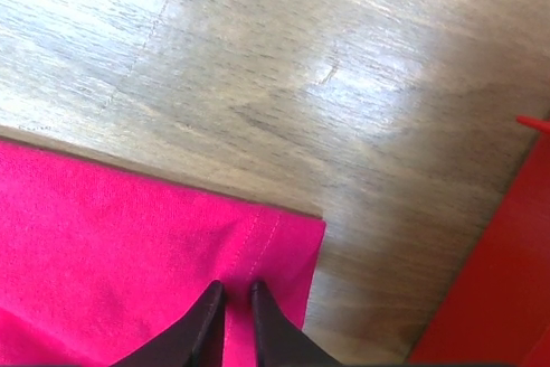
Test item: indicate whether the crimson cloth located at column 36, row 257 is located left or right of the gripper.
I'm going with left.
